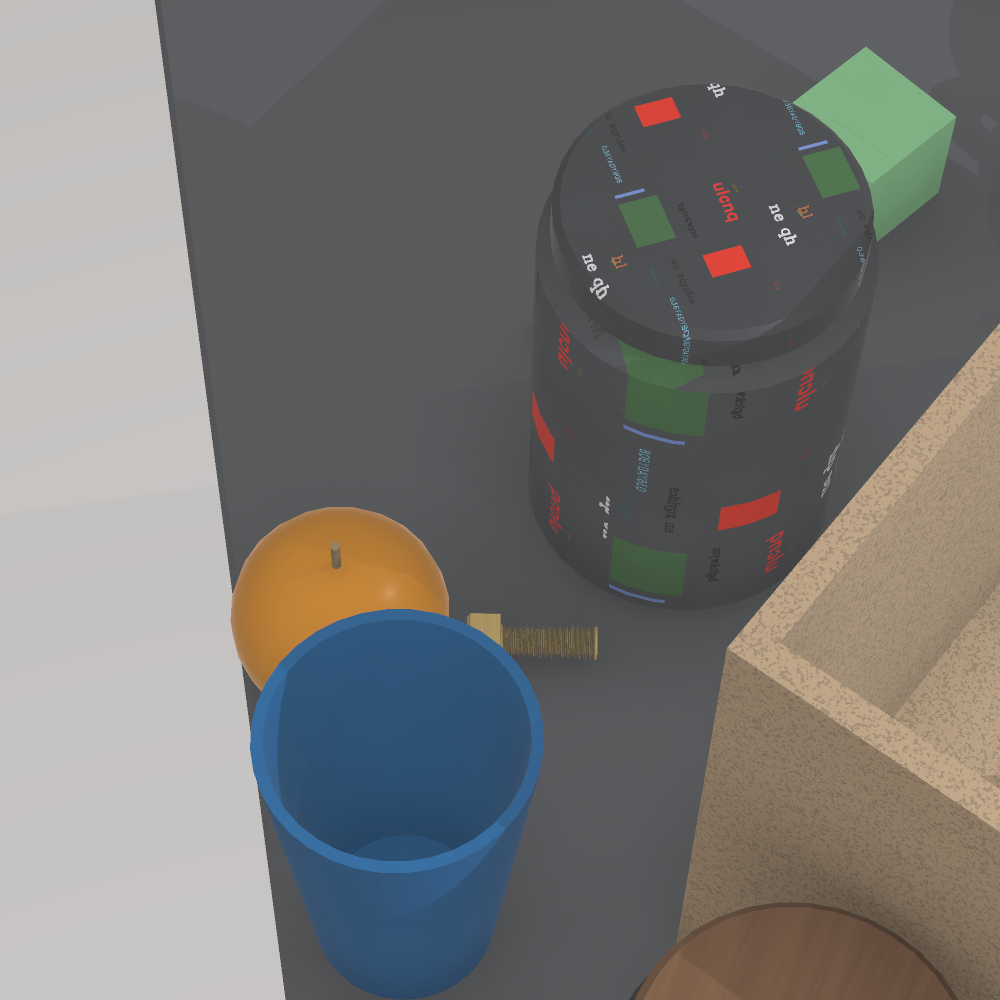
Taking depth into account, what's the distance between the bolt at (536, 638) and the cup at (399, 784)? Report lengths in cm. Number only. 7.0
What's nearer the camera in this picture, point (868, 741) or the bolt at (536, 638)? point (868, 741)
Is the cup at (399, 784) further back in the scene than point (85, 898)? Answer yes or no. No.
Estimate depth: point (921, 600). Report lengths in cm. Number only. 72.0
